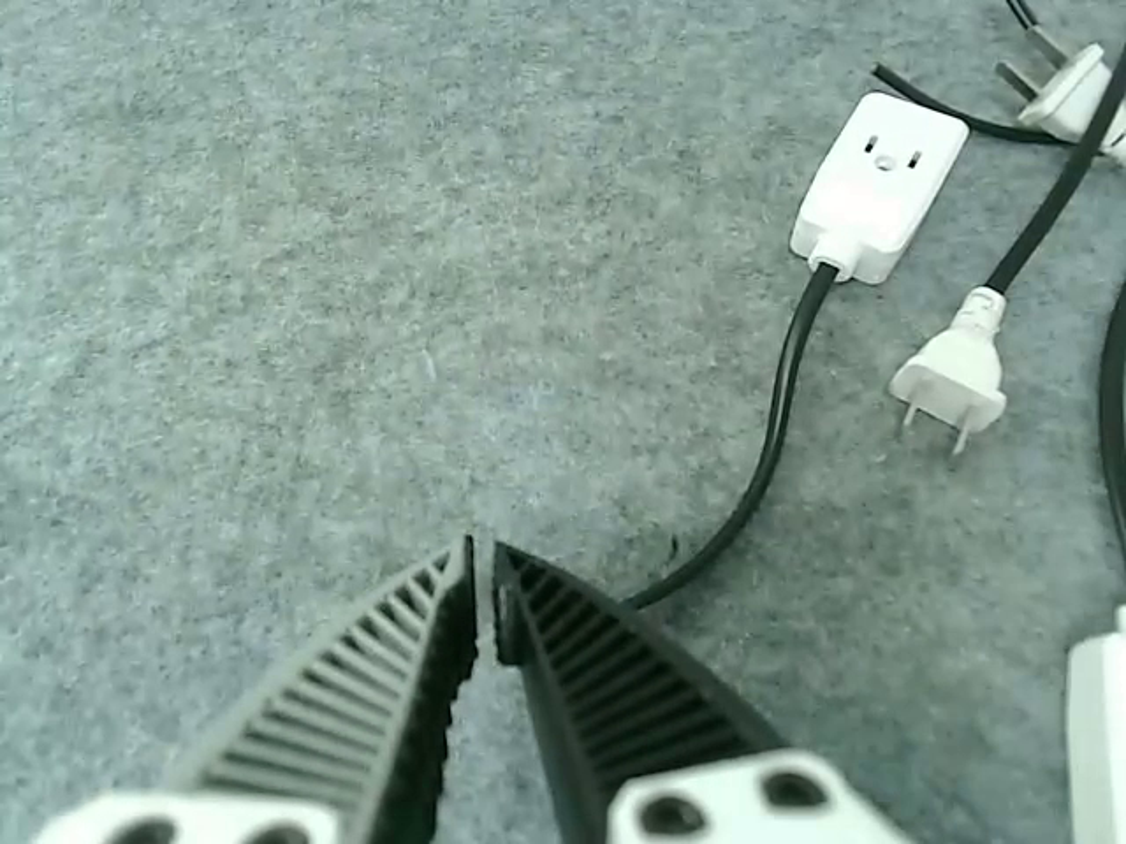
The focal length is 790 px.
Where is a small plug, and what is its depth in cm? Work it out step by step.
Pixel: (952, 382)
Edges: (930, 341), (1003, 407)
Size in pixels = sqrt((1003 - 930)^2 + (407 - 341)^2) = 98 px
Actual size ≈ 2.2 cm
Depth = focal length * actual size / size in pixels = 790 * 2.2 / 98 = 17.7 cm
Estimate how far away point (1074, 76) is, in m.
0.222
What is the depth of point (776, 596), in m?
0.181
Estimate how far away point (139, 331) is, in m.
0.224
